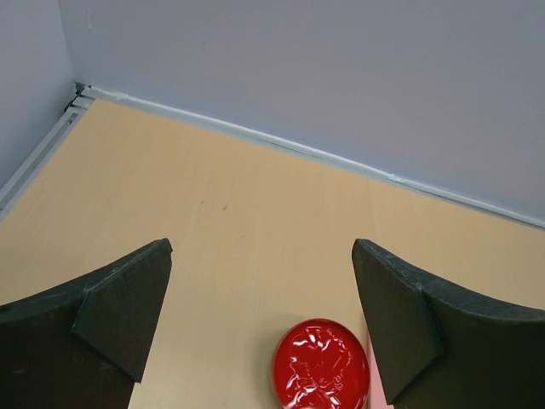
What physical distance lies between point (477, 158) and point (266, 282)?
0.466 metres

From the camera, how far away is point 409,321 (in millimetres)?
91

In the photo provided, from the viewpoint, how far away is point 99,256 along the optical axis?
0.393m

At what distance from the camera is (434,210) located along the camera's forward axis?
63.2 centimetres

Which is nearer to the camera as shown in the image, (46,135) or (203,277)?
(203,277)

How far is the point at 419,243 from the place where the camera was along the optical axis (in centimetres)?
56.4

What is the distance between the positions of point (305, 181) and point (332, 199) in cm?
5.5

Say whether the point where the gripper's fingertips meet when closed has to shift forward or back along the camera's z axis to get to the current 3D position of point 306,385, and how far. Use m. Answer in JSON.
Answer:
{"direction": "forward", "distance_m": 0.199}

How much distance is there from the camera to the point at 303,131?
611 mm

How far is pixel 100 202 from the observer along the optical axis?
0.435 m

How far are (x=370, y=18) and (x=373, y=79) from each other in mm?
92

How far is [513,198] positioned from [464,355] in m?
0.769

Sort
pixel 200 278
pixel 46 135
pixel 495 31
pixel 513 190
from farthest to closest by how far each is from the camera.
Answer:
pixel 513 190, pixel 46 135, pixel 495 31, pixel 200 278

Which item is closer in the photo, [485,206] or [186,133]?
[186,133]

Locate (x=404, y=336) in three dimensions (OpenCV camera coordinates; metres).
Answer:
(0.037, 0.036, 0.094)

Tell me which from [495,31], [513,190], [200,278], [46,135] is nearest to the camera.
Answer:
[200,278]

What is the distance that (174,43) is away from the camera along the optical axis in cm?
50.9

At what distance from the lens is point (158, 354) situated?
0.349m

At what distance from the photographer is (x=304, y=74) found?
52.4 centimetres

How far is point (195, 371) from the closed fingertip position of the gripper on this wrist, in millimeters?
264

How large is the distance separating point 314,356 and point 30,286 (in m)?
0.315

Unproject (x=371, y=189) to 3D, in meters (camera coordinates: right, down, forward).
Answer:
(0.178, -0.036, 0.611)

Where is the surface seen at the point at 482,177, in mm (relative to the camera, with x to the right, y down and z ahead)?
(407, -62, 647)

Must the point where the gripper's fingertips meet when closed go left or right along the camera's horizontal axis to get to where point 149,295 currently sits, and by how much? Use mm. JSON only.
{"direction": "left", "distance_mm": 41}

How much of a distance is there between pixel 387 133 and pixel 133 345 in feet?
1.877

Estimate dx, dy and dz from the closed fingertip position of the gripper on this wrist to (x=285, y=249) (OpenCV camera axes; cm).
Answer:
(2.1, 4.1, 32.5)

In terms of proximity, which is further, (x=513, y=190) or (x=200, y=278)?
(x=513, y=190)
